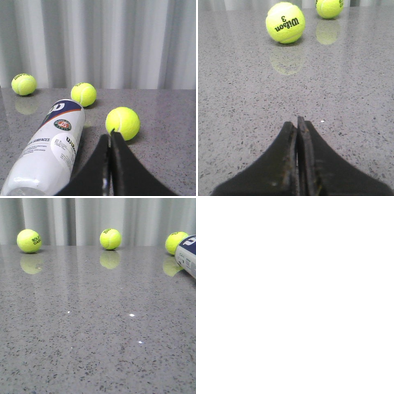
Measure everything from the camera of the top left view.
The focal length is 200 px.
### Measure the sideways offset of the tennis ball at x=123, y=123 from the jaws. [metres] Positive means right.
0.024

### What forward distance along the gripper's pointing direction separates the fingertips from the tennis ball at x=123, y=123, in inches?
9.0

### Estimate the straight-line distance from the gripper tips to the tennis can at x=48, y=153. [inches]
6.3

